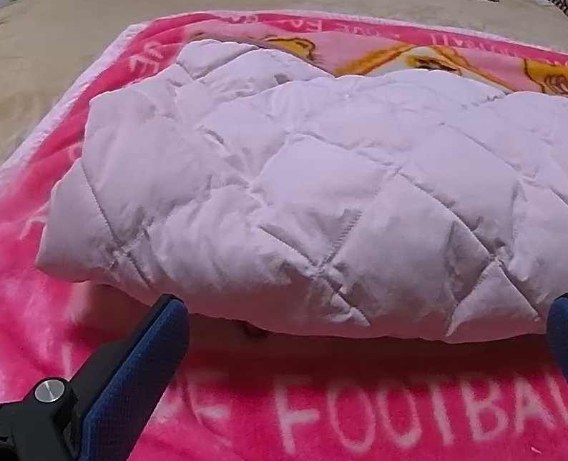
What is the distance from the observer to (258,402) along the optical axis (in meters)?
0.254

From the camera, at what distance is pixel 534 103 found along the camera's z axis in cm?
34.4

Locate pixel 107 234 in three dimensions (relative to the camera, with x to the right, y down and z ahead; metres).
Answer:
(-0.092, 0.004, 0.217)

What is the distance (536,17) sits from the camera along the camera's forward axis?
41.92 inches

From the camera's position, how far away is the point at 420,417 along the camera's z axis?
24.4 cm

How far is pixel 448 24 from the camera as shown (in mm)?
917

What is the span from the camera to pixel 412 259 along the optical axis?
21.6 centimetres

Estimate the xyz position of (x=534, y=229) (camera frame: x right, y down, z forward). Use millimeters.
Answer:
(143, 2, 224)

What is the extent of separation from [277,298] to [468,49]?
0.662m

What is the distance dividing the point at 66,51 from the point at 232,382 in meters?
0.707

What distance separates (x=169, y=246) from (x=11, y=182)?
27.6 centimetres

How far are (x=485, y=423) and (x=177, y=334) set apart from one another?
216 mm

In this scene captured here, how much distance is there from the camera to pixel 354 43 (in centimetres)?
68.8

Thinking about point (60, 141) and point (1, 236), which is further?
point (60, 141)

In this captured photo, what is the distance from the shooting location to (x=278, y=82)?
1.186ft

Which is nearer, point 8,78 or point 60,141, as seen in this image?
point 60,141

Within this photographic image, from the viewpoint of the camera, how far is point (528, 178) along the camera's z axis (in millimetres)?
245

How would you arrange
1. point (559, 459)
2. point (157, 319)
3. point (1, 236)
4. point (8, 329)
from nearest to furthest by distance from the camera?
point (157, 319)
point (559, 459)
point (8, 329)
point (1, 236)

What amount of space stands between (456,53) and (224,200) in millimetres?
623

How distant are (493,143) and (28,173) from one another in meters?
0.414

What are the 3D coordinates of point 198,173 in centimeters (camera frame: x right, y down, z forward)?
(-4.8, -3.1, 24.2)

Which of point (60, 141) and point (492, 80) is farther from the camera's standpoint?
point (492, 80)

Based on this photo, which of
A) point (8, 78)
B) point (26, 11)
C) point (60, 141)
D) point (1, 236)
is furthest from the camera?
point (26, 11)
